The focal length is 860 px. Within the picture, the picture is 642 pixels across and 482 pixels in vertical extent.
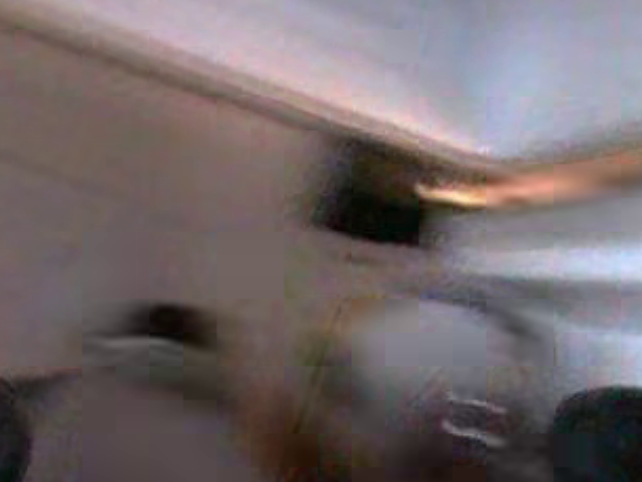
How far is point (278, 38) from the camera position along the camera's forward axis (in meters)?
0.511

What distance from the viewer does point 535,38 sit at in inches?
18.54

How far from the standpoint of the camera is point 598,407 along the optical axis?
98 millimetres

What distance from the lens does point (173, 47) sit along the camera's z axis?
512mm

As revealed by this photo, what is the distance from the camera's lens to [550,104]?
45.9 centimetres

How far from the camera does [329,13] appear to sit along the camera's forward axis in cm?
50.7

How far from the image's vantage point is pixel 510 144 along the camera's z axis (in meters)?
0.509

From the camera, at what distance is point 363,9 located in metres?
0.507

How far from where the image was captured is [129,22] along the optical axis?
0.498 m
